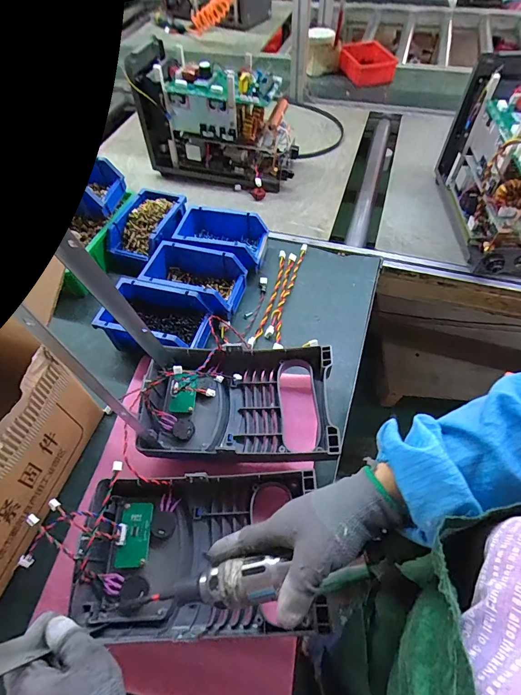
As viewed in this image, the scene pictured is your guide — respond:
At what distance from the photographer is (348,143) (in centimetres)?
91.1

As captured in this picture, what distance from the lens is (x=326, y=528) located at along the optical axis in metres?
0.291

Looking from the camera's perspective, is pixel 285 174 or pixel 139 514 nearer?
pixel 139 514

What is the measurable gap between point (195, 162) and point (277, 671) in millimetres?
915

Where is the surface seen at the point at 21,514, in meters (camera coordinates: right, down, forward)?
(-0.273, 0.190, 0.415)

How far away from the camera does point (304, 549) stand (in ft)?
0.942

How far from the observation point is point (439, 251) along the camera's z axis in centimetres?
73.4

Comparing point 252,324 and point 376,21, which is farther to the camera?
point 376,21

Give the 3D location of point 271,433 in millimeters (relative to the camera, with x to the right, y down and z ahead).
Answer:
(15, 118, 497)

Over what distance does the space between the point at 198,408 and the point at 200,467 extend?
0.081 metres

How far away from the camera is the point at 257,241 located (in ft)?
2.329

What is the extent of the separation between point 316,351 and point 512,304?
457mm

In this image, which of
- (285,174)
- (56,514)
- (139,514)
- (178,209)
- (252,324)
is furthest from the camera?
(285,174)

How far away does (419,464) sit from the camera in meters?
0.276

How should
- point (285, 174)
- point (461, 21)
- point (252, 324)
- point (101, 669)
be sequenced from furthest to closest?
1. point (461, 21)
2. point (285, 174)
3. point (252, 324)
4. point (101, 669)

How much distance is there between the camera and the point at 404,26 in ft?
4.082

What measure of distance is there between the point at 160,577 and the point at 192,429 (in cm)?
17.1

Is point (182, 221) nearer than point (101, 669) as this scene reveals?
No

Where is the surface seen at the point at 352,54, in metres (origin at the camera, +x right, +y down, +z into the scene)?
(0.250, -0.797, 0.991)

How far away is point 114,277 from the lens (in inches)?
26.91

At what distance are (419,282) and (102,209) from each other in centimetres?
62.6

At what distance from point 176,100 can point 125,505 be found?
2.480ft

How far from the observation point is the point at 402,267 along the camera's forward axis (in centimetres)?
72.2
